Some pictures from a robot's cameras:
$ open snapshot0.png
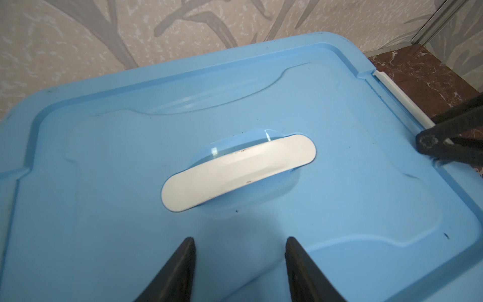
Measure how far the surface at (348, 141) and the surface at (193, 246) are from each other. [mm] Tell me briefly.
Estimated: 133 millimeters.

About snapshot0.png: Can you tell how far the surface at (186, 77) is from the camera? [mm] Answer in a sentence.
It's roughly 160 millimeters from the lens.

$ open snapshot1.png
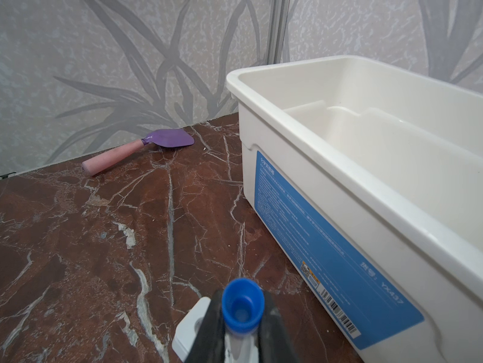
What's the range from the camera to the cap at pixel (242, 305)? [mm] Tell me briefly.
Maybe 79 millimeters.

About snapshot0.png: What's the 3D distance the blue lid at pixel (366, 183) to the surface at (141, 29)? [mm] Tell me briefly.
approx 345 millimeters

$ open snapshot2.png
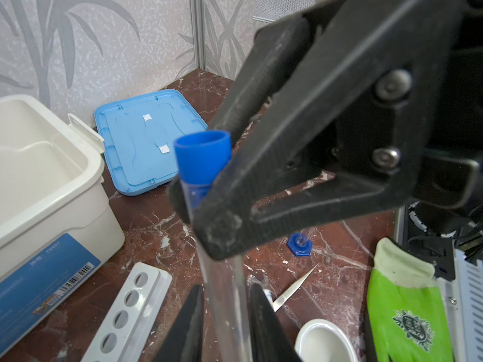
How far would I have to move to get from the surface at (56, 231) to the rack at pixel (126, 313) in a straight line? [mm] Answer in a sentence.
My estimate is 121 millimeters.

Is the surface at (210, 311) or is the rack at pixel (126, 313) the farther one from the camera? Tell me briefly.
the surface at (210, 311)

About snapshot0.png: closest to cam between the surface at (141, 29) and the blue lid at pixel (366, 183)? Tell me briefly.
Looks like the blue lid at pixel (366, 183).

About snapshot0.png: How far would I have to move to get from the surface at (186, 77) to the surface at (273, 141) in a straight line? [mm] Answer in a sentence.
I get 100 millimeters.

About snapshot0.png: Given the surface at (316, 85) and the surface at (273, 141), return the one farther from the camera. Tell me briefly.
Farther: the surface at (316, 85)

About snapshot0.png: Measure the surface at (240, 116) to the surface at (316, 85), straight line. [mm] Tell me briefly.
Around 82 millimeters.

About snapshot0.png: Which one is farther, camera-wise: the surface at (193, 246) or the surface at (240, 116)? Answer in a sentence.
That's the surface at (240, 116).

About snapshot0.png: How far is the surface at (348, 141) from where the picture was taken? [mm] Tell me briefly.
136 millimeters from the camera.

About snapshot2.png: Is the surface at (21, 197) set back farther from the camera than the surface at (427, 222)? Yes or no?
no

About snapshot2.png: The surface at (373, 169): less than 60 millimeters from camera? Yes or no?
no

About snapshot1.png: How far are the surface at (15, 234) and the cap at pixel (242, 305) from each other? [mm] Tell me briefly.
Somewhere around 361 millimeters.

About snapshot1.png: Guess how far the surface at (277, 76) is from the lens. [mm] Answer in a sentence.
It's roughly 263 millimeters from the lens.

